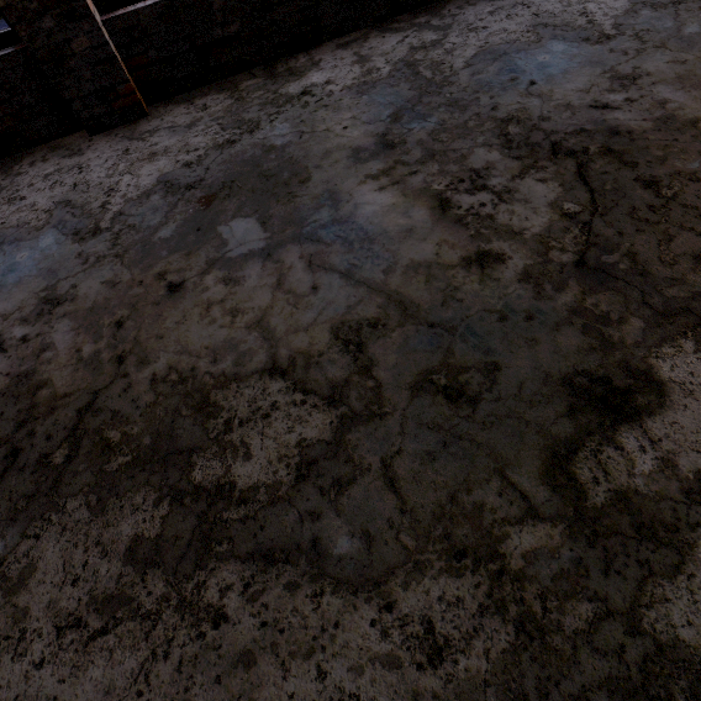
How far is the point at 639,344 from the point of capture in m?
1.93

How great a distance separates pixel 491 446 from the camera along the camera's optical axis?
1.76 meters

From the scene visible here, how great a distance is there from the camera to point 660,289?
2.08 metres

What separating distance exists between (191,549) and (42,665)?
0.69 m

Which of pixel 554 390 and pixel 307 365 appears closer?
pixel 554 390

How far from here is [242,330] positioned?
2.31m

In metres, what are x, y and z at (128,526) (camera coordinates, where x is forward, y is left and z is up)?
(1.78, 1.03, -0.81)

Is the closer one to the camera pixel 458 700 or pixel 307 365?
pixel 458 700

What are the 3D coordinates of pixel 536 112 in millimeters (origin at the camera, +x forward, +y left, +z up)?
(3050, -1386, 1772)

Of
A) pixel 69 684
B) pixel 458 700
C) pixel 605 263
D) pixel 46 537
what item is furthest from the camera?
pixel 605 263

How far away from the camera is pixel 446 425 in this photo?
6.05ft

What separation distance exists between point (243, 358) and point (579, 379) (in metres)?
1.71

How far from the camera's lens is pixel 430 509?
1654 millimetres

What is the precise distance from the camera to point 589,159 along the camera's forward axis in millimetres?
2690

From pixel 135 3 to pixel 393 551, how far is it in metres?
4.78

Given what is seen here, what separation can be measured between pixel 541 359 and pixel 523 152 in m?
1.68

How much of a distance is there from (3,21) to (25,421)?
1441 cm

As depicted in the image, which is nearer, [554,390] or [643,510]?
[643,510]

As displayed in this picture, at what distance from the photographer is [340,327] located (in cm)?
223

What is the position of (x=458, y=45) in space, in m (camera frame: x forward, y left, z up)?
(3.78, -1.00, 2.82)

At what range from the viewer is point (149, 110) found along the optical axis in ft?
13.0

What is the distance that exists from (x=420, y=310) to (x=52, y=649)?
7.42 ft

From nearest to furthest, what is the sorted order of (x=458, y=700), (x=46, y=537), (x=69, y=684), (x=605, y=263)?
(x=458, y=700) → (x=69, y=684) → (x=46, y=537) → (x=605, y=263)
